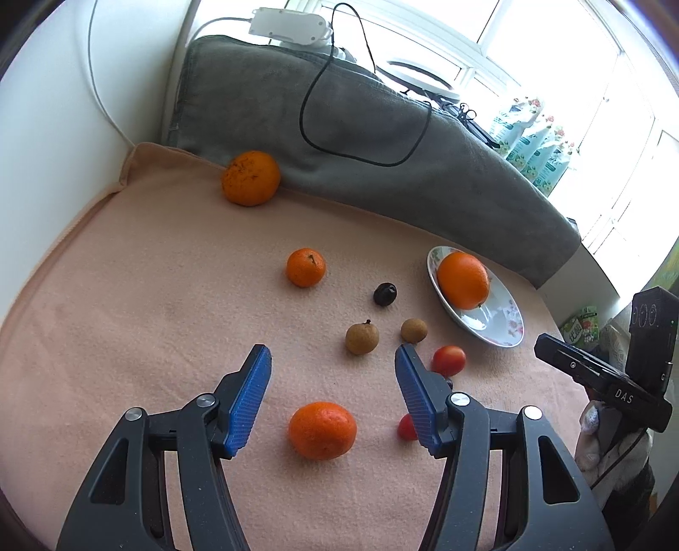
Right or left: which way would the small cherry tomato at pixel [449, 360] need to move to be horizontally centred in the frame?

left

Is the smaller tangerine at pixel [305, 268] too wide to fit between gripper fingers that open to 7.7 cm? True or false?

false

Quick one: in the image, is the small cherry tomato at pixel [449, 360] down or up from the grey cushion at pixel [239, 100]?

down

In the photo, is the small cherry tomato at pixel [449, 360] right or left of the smaller tangerine?

right

To reach the grey cushion at pixel [239, 100], does the small cherry tomato at pixel [449, 360] need to go left or right, judging by the image?

left

The smaller tangerine won't move. To reach it, does the grey cushion at pixel [239, 100] go up or down in the image?

down

